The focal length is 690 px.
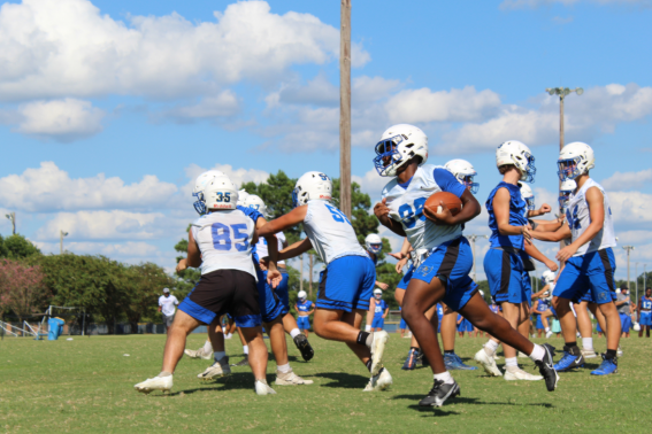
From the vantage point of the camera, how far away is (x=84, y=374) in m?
8.69

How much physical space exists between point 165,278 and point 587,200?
6585 cm

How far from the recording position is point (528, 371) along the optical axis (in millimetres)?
8033

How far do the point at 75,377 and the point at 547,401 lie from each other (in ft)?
18.6

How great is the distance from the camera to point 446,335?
8.32 m

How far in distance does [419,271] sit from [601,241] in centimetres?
348

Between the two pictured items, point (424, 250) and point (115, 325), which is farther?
point (115, 325)

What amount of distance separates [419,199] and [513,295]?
2542mm

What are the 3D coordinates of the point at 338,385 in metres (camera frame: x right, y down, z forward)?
(0.13, 1.71, 7.02)

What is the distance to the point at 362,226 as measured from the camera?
57389 mm

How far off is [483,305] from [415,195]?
1019 millimetres

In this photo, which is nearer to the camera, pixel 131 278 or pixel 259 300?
pixel 259 300

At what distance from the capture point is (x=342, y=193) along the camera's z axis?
1596 centimetres

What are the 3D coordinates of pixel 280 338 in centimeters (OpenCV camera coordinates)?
(-49, 130, 739)

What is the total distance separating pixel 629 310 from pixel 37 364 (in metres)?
18.3

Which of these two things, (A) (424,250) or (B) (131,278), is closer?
(A) (424,250)

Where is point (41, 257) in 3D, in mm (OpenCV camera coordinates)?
(-24737, 3556, 60364)

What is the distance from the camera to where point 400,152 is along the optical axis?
221 inches

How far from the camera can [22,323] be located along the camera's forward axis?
44.0 metres

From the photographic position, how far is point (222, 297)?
21.0 feet

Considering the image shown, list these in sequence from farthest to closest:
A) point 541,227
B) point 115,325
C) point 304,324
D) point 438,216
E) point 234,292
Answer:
point 115,325 > point 304,324 > point 541,227 > point 234,292 > point 438,216

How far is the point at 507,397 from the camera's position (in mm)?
5722

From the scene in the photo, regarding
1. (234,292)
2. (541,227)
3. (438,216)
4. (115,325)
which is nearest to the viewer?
(438,216)
